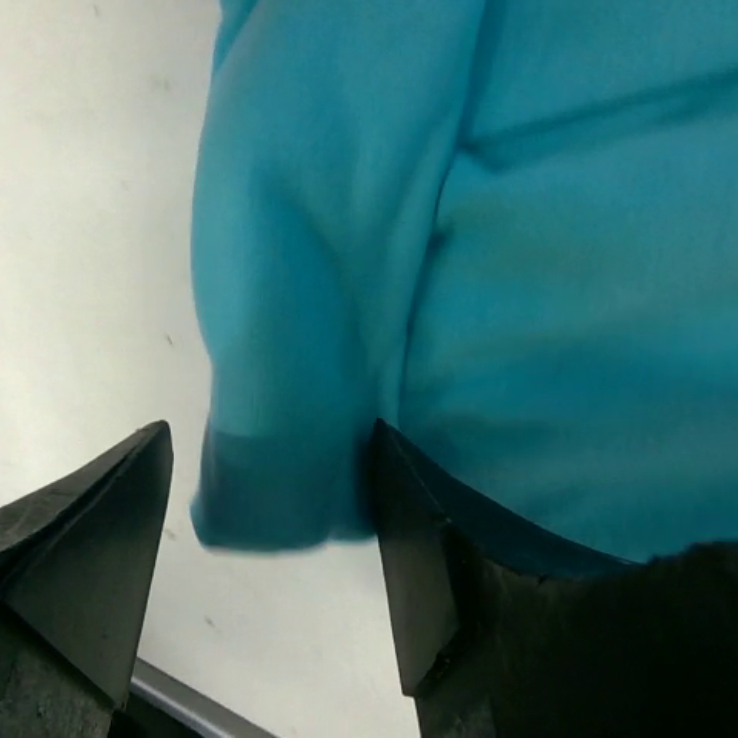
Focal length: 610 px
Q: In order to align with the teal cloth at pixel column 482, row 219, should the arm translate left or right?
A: My answer: right.
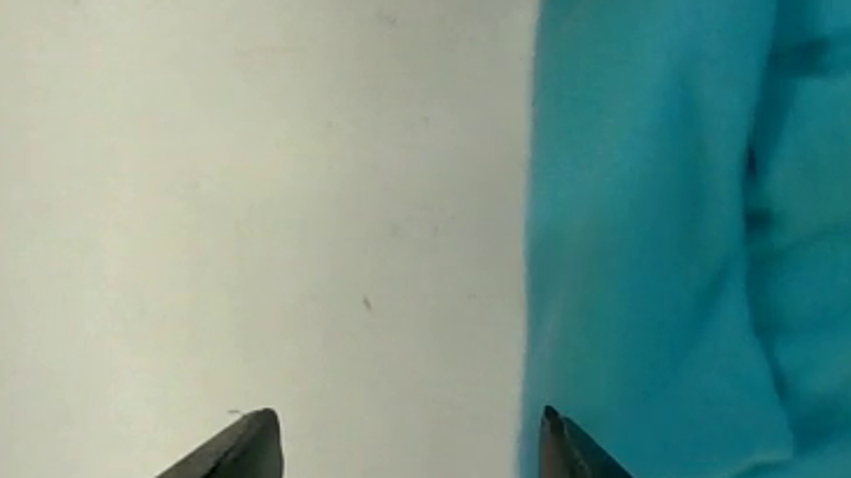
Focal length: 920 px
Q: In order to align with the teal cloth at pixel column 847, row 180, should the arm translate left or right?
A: My answer: right.
